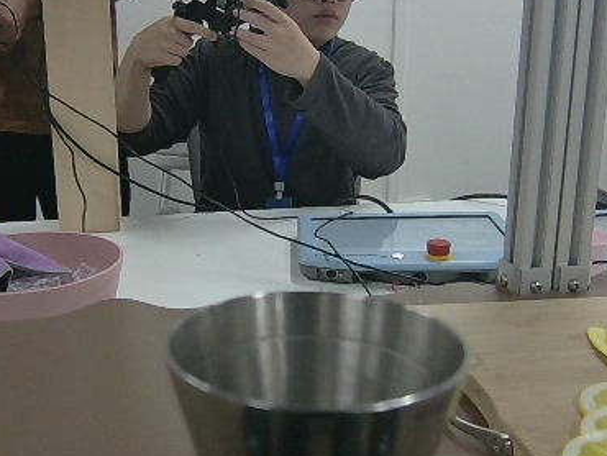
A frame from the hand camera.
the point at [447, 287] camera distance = 65 cm
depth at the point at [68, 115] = 111 cm
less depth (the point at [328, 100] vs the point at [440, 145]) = the point at [328, 100]
